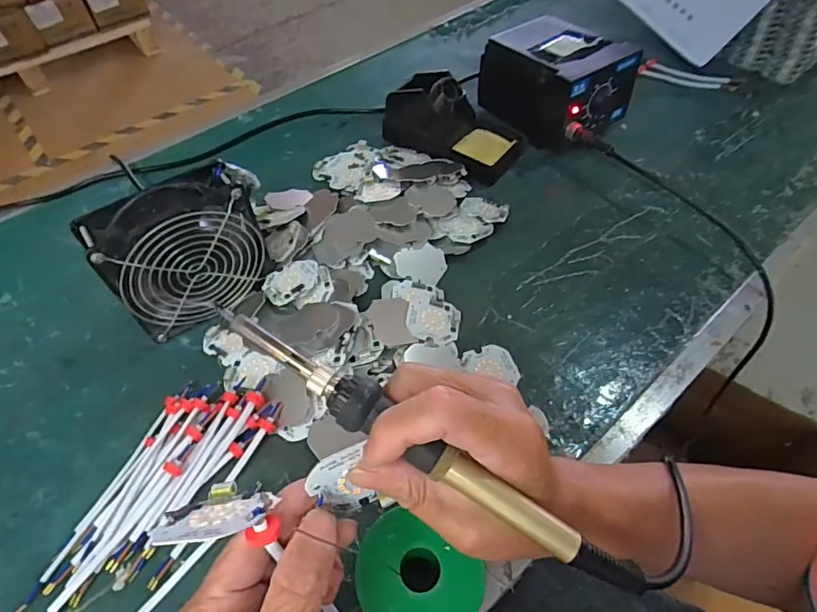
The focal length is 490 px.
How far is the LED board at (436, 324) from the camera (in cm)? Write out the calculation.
Edge pixels: (405, 320), (461, 320)
Real span ~ 4.9 cm
Span in the image = 461 - 405 = 56 px
Distance from the camera = focal length * real span / span in the image = 490 * 4.9 / 56 = 42.9 cm
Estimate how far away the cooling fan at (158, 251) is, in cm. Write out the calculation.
Edge pixels: (91, 265), (253, 184)
Real span ~ 15.0 cm
Span in the image = sqrt((253 - 91)**2 + (265 - 184)**2) = 181 px
Distance from the camera = focal length * real span / span in the image = 490 * 15.0 / 181 = 40.6 cm
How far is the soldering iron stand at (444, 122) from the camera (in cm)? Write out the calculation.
Edge pixels: (391, 91), (494, 183)
Real span ~ 15.5 cm
Span in the image = sqrt((494 - 391)**2 + (183 - 91)**2) = 138 px
Distance from the camera = focal length * real span / span in the image = 490 * 15.5 / 138 = 55.0 cm
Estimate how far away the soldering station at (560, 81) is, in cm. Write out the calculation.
Edge pixels: (478, 81), (635, 81)
Real span ~ 18.4 cm
Span in the image = 635 - 478 = 157 px
Distance from the camera = focal length * real span / span in the image = 490 * 18.4 / 157 = 57.4 cm
